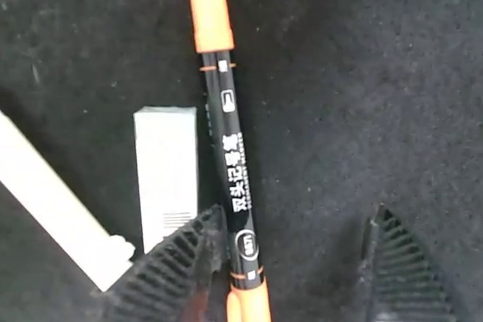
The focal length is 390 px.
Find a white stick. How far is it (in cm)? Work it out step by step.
Location: (48, 200)
Edge pixels: (27, 211), (60, 179)
Size in pixels = √((60 − 27)² + (211 − 179)²) = 46 px
True size ≈ 1.4 cm
Distance = focal length × true size / size in pixels = 390 × 1.4 / 46 = 11.9 cm
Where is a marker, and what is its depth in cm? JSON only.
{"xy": [230, 164], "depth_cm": 12.5}
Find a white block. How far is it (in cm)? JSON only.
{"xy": [166, 174], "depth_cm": 12.3}
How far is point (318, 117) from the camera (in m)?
0.13
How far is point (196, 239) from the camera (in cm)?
11.0
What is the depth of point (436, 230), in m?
0.14
